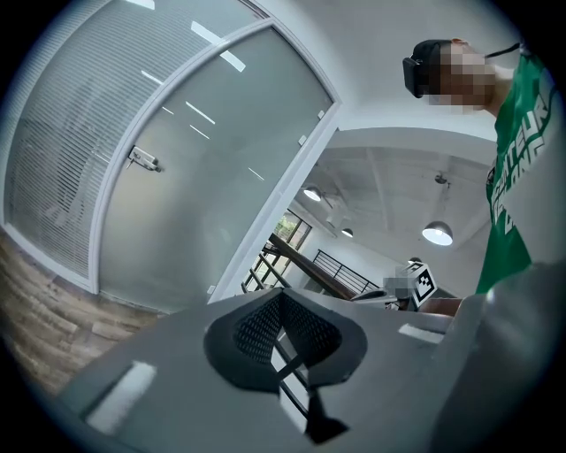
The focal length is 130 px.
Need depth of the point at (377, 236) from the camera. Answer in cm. 503.6 cm, roughly.
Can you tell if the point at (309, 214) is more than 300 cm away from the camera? yes
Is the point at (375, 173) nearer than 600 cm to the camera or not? yes
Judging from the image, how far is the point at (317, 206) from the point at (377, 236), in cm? approx 292.3 cm
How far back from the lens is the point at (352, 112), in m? Its depth is about 1.041 m.
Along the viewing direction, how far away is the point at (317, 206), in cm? 508.6 cm.
